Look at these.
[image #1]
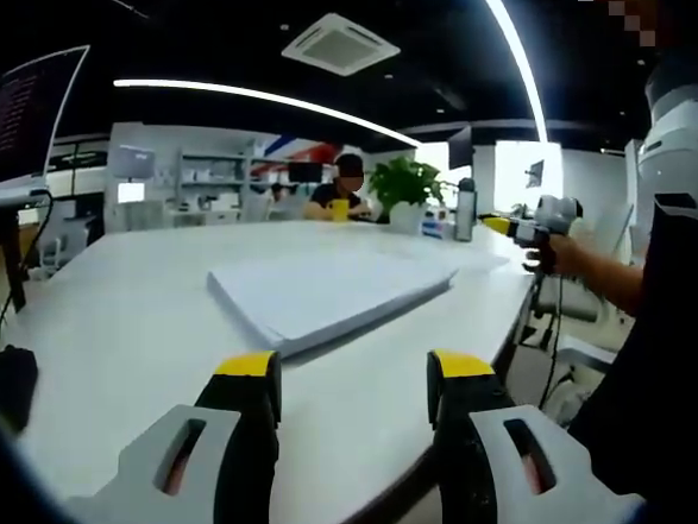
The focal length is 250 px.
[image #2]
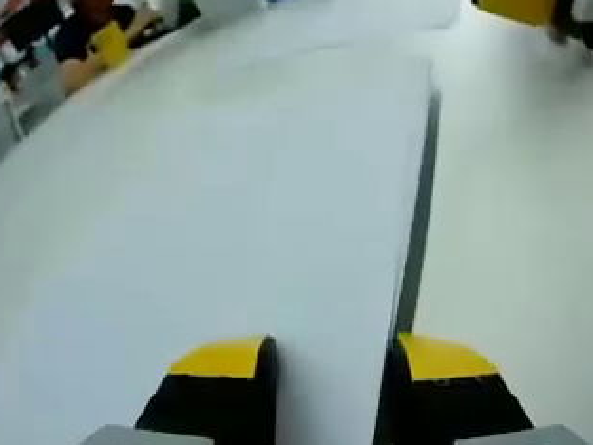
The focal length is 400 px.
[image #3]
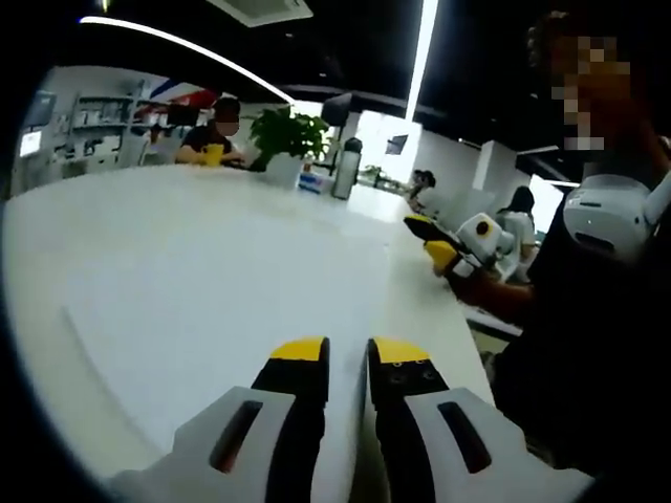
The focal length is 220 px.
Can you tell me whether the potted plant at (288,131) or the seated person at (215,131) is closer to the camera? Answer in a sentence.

From the camera's viewpoint, the closer of the potted plant at (288,131) and the seated person at (215,131) is the potted plant.

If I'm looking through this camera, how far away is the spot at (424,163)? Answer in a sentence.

From where the picture was taken, the spot at (424,163) is about 16.7 ft away.

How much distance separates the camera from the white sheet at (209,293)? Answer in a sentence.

Looking through the camera, the white sheet at (209,293) is about 0.5 ft away.

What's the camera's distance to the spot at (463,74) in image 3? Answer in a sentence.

The camera sees the spot at (463,74) in image 3 at a depth of 7.5 ft.

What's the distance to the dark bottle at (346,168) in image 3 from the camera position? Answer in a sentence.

The dark bottle at (346,168) in image 3 has a depth from the camera of 2.5 ft.

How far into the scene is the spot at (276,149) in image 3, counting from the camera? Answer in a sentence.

The camera sees the spot at (276,149) in image 3 at a depth of 2.4 ft.

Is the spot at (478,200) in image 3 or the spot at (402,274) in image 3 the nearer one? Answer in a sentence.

Depth-wise, of the spot at (478,200) in image 3 and the spot at (402,274) in image 3, the nearer is the spot at (402,274) in image 3.

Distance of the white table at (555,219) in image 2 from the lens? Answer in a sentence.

The white table at (555,219) in image 2 lies at roughly 0.4 ft from the camera.

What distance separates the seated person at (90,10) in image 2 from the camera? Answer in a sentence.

Looking through the camera, the seated person at (90,10) in image 2 is about 3.3 ft away.

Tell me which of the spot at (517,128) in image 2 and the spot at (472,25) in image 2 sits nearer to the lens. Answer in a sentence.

The nearer to the camera, of the spot at (517,128) in image 2 and the spot at (472,25) in image 2, is the spot at (517,128) in image 2.

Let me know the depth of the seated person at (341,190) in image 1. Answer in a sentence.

The seated person at (341,190) in image 1 sits 4.8 ft from the camera.

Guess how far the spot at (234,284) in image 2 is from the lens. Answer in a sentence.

From the lens, the spot at (234,284) in image 2 is about 0.5 ft away.

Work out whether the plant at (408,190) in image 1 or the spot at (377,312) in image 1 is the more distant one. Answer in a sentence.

Of the plant at (408,190) in image 1 and the spot at (377,312) in image 1, the camera is farther from the plant at (408,190) in image 1.

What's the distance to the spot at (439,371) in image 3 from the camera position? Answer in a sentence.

The camera is separated from the spot at (439,371) in image 3 by 0.5 ft.

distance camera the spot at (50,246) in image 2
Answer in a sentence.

The distance from the camera to the spot at (50,246) in image 2 is 1.0 ft.

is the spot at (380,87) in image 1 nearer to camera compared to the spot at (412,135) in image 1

Yes.

